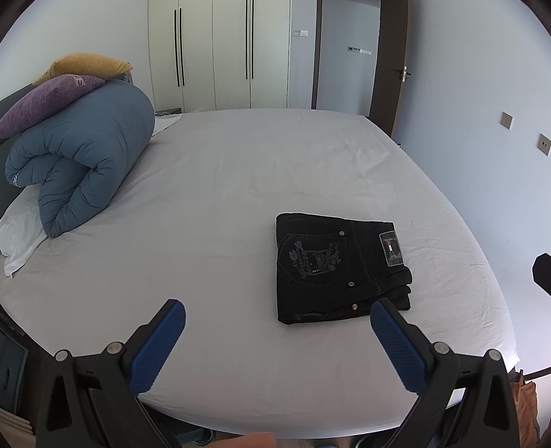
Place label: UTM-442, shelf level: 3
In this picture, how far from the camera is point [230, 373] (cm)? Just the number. 28.5
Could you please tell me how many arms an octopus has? Eight arms.
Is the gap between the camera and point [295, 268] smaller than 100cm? yep
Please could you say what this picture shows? It shows a robot gripper's view of a bedroom, with folded dark clothing on a pale bed.
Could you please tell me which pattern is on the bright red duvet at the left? The duvet at the left is actually blue-grey rather than bright red, and it looks plain.
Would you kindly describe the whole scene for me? This is a bedroom seen from above a large bed with a pale cover, with a folded dark garment lying on it. Bedding and pillows are piled at the left, and pale wardrobes and an open dark door are at the back. Two dark gripper fingers with blue-grey pads reach in from the bottom of the view.
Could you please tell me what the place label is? The place label is UTM-442.
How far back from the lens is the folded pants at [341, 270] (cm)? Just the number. 40.9
